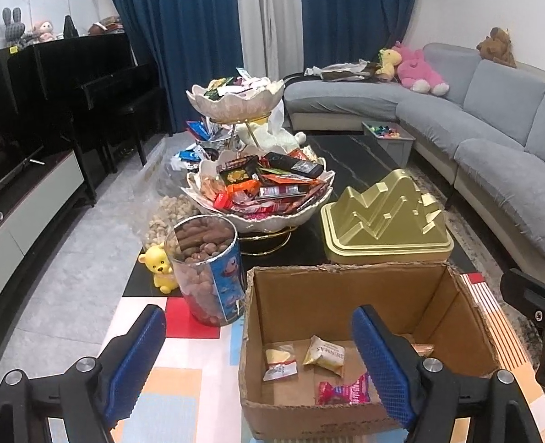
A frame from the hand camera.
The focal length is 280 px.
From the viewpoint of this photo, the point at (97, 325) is 83.5 cm away.
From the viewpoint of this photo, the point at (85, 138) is 149.6 cm away.
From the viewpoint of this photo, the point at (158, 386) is 31.5 cm away.
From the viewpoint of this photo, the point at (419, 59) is 190.1 cm away.
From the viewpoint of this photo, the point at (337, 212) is 40.7 cm away.
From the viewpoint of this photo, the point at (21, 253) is 86.6 cm away.
